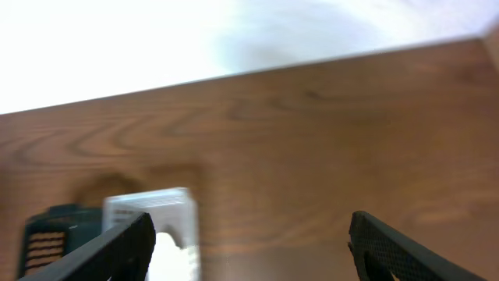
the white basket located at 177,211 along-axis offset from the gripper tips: 29.0 centimetres.
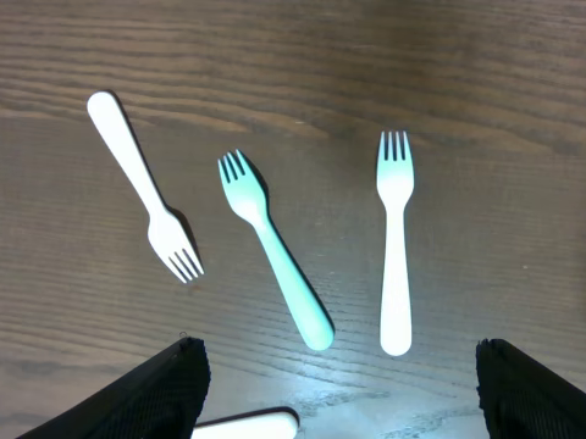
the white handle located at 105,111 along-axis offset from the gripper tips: 23.4 centimetres.
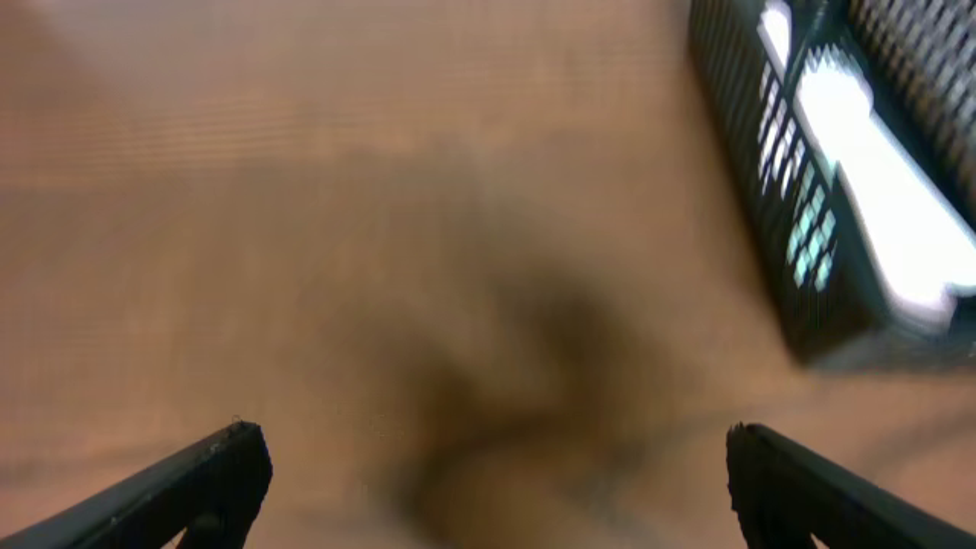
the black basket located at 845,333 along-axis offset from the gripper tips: 9.9 centimetres.
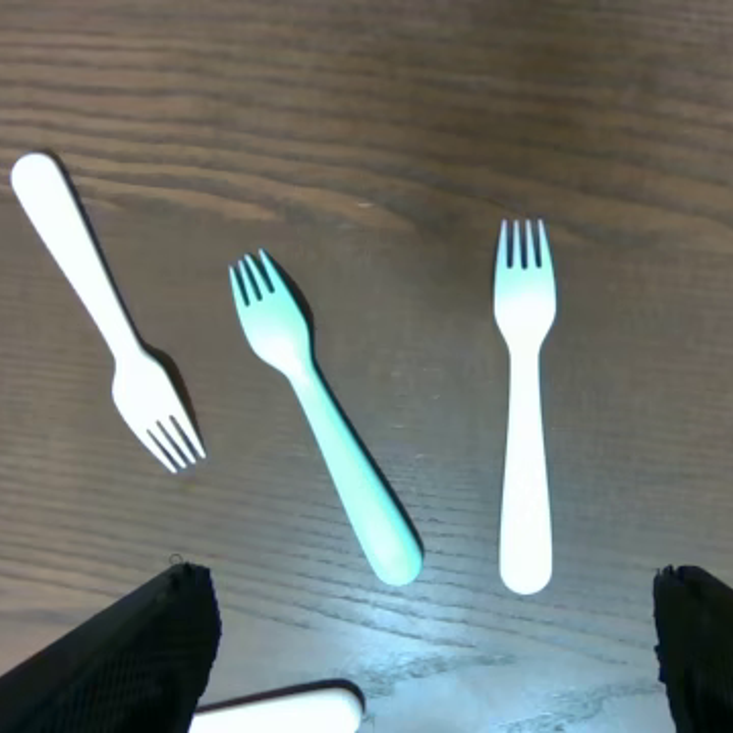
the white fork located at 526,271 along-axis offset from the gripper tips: 19.7 centimetres.
